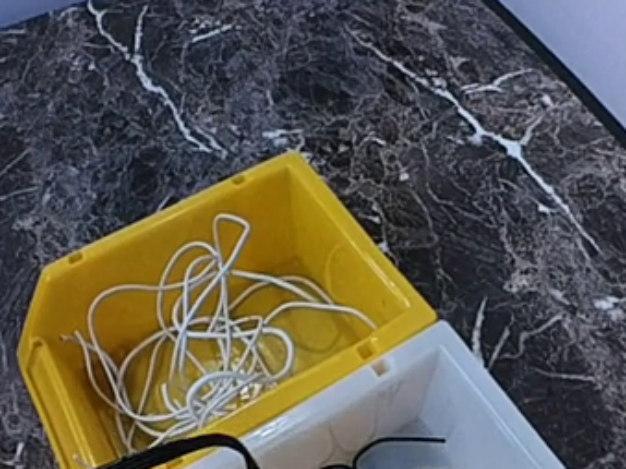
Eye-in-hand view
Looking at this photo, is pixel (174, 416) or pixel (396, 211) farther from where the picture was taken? pixel (396, 211)
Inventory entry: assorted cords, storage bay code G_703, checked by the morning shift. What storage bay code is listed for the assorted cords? The storage bay code listed is G_703.
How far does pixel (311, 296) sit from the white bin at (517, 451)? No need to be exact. 13 cm
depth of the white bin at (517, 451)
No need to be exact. 22 cm
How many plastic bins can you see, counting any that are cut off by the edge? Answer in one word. Two
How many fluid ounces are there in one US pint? There are 16 US fluid ounces in one US pint.
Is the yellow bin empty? No, it has a tangled white cord in it.
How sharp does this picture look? Slightly soft and grainy
